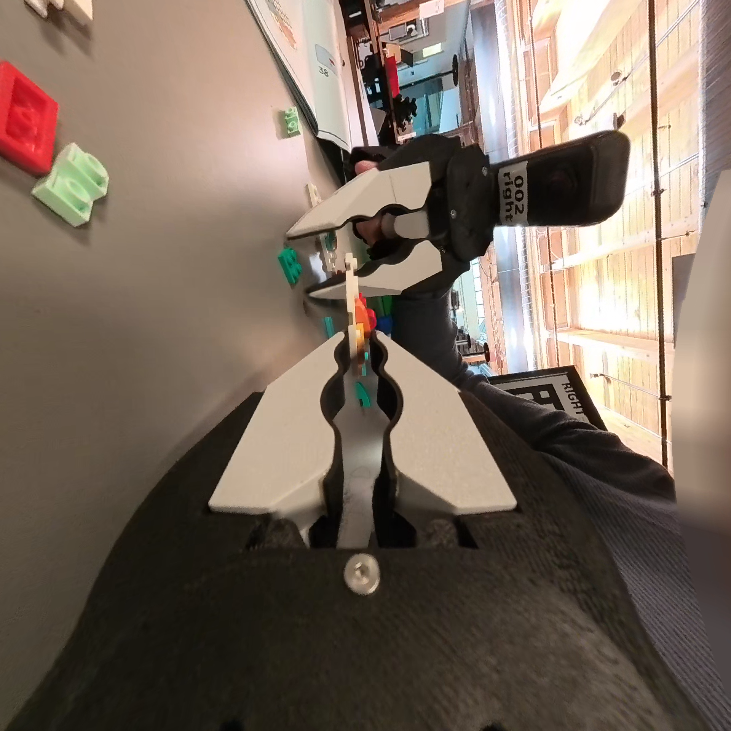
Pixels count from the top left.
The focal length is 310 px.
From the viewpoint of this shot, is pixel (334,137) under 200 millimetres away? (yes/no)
No
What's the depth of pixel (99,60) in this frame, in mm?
About 78 millimetres
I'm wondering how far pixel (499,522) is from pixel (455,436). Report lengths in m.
About 0.023 metres
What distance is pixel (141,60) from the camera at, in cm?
About 9.1 centimetres
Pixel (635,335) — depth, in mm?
About 4122 millimetres
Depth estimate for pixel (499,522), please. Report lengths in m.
About 0.062 metres
